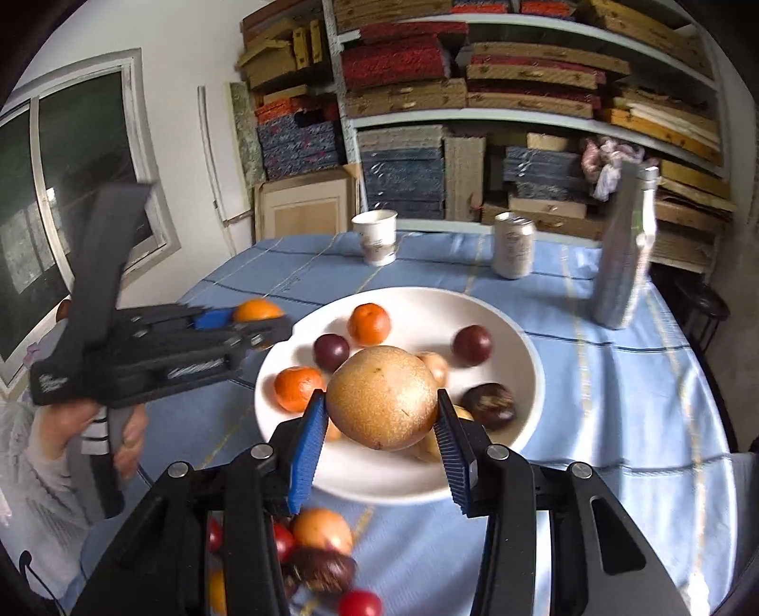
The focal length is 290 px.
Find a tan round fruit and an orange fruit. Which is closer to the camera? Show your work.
Tan round fruit: at (383, 392), depth ≈ 10.4 cm
Orange fruit: at (370, 321), depth ≈ 29.1 cm
Comparison: 10.4 < 29.1
Closer to the camera: tan round fruit
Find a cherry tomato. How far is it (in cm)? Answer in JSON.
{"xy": [283, 538], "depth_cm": 13.5}
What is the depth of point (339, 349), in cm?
27.4
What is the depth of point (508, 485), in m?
0.059
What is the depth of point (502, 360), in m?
0.259
